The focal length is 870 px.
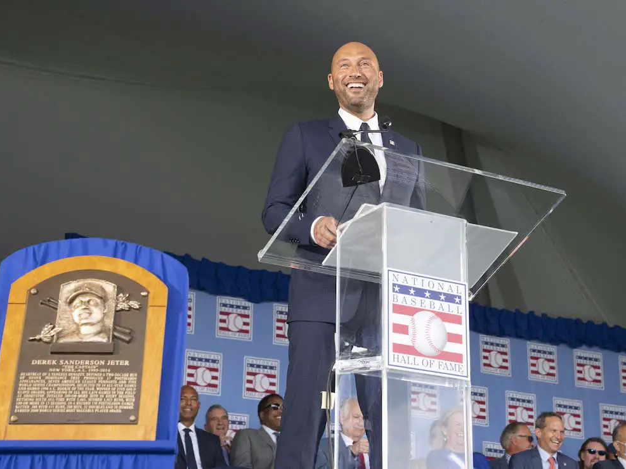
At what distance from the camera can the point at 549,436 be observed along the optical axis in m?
5.03

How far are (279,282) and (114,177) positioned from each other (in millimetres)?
1450

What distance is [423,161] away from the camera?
163 centimetres

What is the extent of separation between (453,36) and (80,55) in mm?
2747

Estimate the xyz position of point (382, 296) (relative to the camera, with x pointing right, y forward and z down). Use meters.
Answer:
(0.12, 1.52, 0.11)

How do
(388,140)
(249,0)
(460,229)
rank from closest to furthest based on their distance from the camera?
1. (460,229)
2. (388,140)
3. (249,0)

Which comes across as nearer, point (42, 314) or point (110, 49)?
point (42, 314)

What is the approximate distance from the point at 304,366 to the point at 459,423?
0.40 metres

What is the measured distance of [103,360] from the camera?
1.77m

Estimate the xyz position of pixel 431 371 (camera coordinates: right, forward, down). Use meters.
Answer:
(0.21, 1.53, 0.24)

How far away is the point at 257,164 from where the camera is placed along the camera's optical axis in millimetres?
6811

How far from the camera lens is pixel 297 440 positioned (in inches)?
70.0

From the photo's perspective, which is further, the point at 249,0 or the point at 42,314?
the point at 249,0

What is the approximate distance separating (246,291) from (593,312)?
121 inches

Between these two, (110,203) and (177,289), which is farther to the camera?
(110,203)

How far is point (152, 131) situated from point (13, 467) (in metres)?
5.05

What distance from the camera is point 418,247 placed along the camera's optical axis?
1.61 meters

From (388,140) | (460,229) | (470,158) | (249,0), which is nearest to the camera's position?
(460,229)

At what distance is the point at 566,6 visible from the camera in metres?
5.32

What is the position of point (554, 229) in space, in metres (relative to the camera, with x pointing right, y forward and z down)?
(1.96, 7.09, -0.04)

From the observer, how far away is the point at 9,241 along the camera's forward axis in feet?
19.6

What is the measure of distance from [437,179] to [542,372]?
214 inches

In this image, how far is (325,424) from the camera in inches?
72.0
